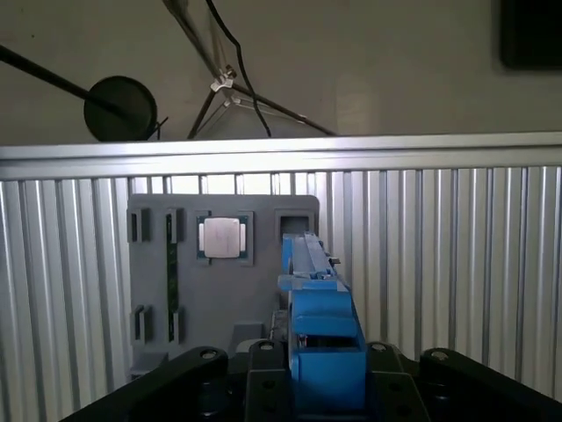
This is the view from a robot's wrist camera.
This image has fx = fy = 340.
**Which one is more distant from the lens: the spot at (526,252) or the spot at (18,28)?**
the spot at (18,28)

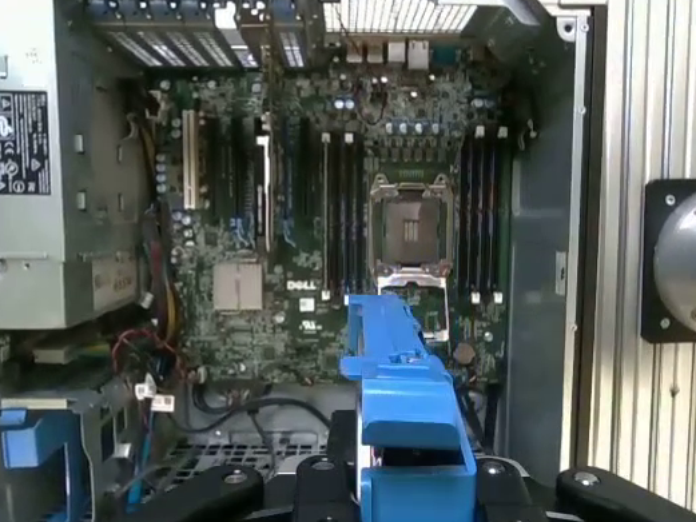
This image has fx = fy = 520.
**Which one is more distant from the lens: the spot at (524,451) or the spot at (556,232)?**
the spot at (524,451)

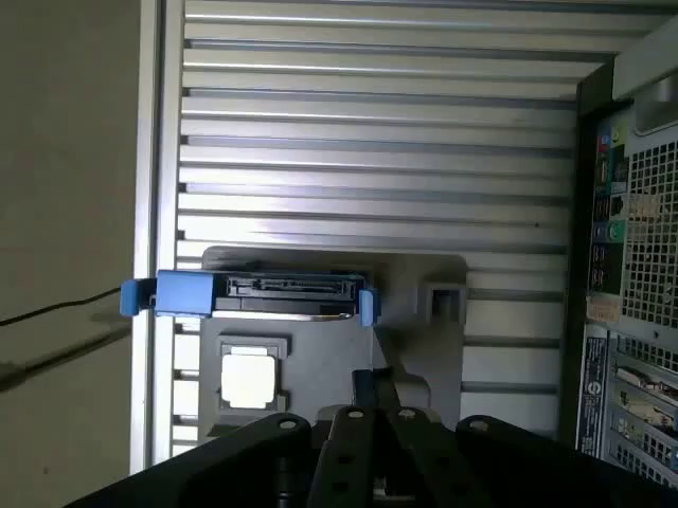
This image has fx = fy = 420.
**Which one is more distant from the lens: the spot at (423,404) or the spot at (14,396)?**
the spot at (14,396)

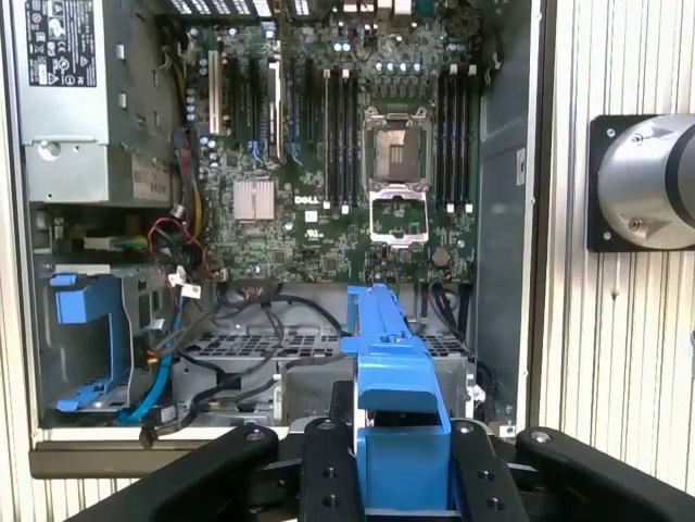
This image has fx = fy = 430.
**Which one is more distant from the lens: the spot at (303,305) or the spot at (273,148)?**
the spot at (303,305)

